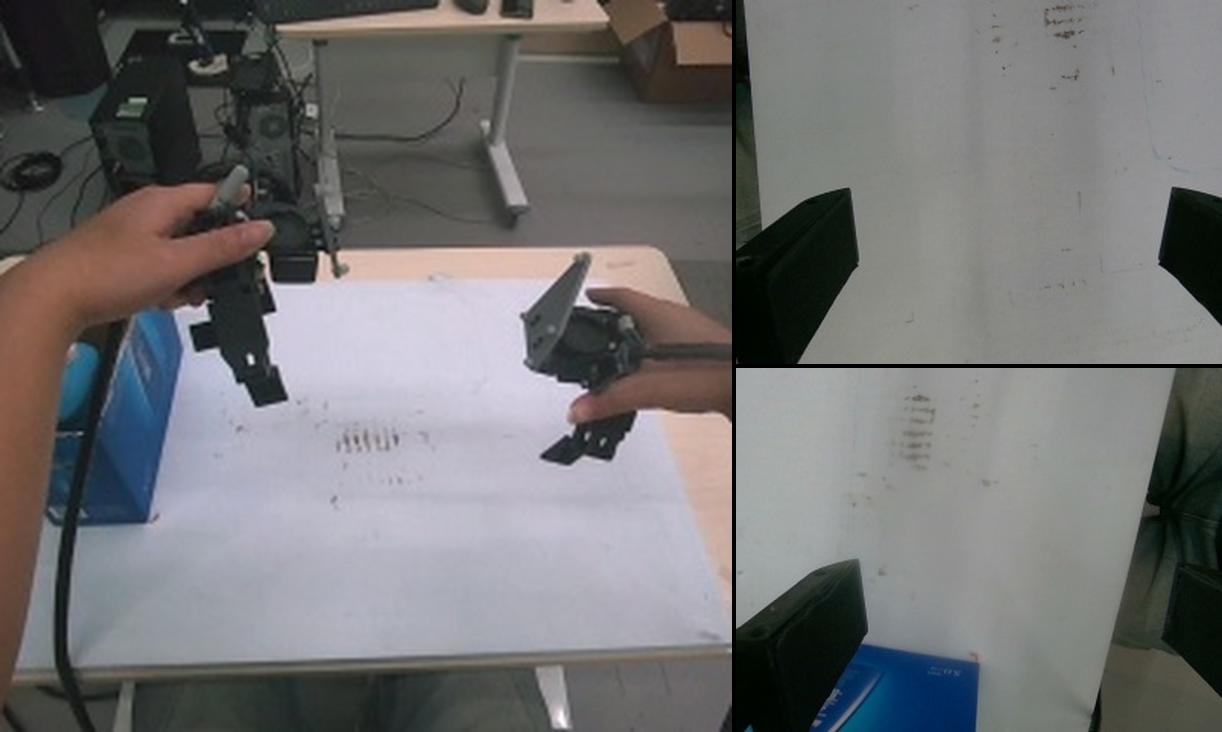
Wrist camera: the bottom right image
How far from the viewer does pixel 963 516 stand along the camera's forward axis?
0.34 metres

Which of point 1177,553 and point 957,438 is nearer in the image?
point 957,438

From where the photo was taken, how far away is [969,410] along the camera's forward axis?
322mm

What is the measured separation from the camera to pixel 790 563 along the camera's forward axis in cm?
35.1

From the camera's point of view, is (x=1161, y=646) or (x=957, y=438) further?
(x=1161, y=646)

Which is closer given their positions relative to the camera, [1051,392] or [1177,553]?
[1051,392]

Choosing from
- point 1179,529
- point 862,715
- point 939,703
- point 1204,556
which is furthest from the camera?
point 1179,529

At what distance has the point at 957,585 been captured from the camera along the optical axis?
1.152ft

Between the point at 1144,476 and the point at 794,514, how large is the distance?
0.36 m

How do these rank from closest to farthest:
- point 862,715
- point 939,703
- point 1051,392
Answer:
1. point 862,715
2. point 939,703
3. point 1051,392

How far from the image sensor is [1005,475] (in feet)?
1.09

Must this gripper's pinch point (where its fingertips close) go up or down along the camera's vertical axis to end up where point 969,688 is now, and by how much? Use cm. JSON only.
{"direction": "down", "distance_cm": 12.5}

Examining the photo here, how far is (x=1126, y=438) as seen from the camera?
323mm

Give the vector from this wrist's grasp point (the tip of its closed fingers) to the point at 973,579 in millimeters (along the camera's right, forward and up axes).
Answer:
(-16, 236, -24)

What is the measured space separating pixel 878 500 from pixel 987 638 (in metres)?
0.19

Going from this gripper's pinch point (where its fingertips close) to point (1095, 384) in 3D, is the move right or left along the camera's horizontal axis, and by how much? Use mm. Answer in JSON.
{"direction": "right", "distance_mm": 101}

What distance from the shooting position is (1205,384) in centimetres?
40.0

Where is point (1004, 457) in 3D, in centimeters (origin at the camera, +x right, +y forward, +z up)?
(2.5, 32.8, 9.3)

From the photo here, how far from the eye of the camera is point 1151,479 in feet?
1.60

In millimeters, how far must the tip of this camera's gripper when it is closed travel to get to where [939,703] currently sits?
217

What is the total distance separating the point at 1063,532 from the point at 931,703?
0.21 meters

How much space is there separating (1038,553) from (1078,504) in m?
0.06

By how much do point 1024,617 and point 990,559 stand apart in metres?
0.07

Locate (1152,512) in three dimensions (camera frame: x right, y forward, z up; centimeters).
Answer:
(27.9, 52.6, 6.0)

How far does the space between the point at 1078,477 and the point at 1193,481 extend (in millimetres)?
237

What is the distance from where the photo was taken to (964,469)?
331 mm

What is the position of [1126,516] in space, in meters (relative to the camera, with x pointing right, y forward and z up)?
(0.151, 0.336, 0.035)
